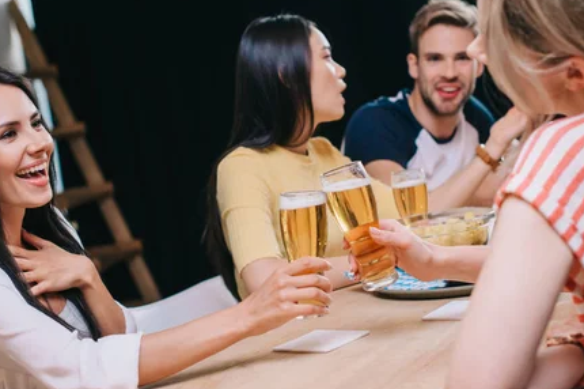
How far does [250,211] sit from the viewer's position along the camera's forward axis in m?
2.24

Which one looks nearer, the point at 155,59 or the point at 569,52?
the point at 569,52

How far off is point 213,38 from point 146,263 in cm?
128

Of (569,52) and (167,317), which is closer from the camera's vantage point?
(569,52)

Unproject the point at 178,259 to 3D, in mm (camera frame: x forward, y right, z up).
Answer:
(5141, -607, -345)

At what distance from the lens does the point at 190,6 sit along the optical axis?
4.79m

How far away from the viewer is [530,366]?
103 cm

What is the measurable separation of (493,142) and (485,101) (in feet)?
4.23

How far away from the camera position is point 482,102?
4.20 m

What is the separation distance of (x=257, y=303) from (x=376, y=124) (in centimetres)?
191

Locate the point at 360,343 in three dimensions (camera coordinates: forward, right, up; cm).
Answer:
(149, 11, -23)

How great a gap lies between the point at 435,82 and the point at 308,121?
3.15 feet

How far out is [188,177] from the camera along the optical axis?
502 cm

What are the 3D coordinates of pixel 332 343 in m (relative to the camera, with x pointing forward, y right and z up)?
(1.51, 0.06, -0.23)

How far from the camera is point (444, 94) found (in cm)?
333

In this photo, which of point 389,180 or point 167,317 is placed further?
point 389,180

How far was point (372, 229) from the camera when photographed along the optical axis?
1.50m

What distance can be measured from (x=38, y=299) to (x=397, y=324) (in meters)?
0.61

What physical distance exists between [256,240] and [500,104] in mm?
2178

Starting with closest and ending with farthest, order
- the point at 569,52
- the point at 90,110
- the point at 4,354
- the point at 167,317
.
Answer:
the point at 569,52 < the point at 4,354 < the point at 167,317 < the point at 90,110

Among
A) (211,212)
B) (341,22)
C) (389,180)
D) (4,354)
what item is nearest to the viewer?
(4,354)

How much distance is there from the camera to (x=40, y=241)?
1.81 metres

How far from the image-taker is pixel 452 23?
3.39m
